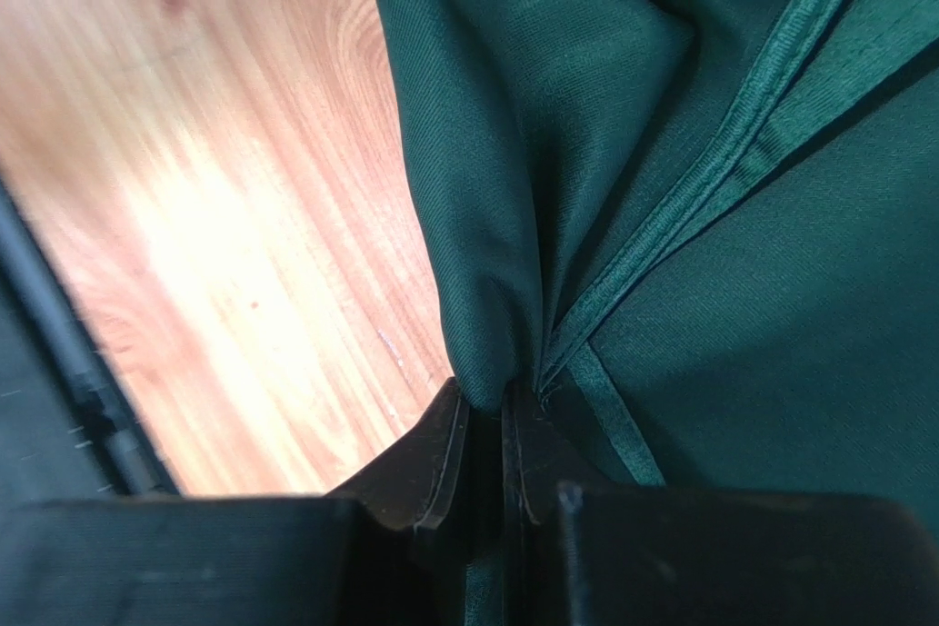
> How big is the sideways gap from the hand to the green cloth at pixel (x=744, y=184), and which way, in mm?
Right by 56 millimeters.
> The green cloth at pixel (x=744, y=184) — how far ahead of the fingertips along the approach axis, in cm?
2.1 centimeters.
